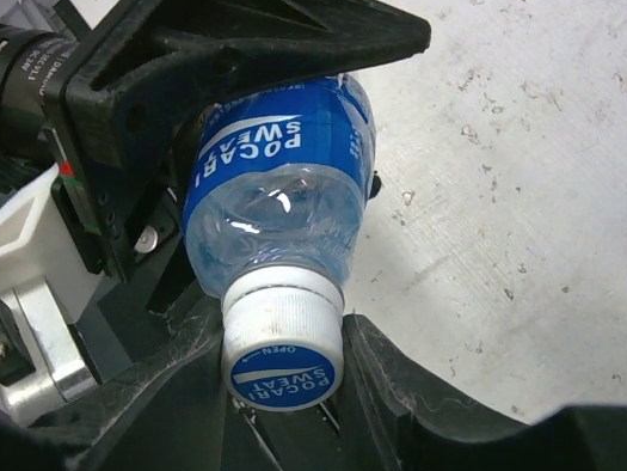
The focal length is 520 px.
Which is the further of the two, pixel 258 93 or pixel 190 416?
pixel 258 93

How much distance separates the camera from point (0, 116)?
6.92 inches

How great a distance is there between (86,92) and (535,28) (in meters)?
0.472

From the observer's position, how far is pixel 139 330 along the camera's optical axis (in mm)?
522

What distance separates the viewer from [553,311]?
438 millimetres

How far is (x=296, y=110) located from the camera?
0.150 m

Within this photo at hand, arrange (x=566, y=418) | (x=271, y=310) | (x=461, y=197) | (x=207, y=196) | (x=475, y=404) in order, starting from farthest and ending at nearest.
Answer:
1. (x=461, y=197)
2. (x=207, y=196)
3. (x=271, y=310)
4. (x=475, y=404)
5. (x=566, y=418)

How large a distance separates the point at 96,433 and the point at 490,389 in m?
0.430

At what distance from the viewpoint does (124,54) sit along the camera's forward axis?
13.3 centimetres

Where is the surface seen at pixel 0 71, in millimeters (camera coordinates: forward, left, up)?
(173, 107, 56)

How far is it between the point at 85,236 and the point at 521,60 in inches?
17.35

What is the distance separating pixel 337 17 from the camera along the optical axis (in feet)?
0.573

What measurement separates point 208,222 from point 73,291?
62 mm

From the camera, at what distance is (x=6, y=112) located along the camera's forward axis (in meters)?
0.175

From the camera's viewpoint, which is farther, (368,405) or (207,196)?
(207,196)

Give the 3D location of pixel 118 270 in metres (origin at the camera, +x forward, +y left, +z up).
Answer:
(0.189, 0.072, -0.013)

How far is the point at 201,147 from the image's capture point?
0.523ft

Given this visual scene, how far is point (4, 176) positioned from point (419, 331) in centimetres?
36.1

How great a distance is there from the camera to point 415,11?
51.8 centimetres

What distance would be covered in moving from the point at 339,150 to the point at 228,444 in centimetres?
41.0

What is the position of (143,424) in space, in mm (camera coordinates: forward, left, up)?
(64, 22, -24)

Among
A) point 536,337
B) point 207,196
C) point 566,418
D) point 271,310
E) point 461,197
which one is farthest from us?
point 461,197

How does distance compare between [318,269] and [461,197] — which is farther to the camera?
[461,197]
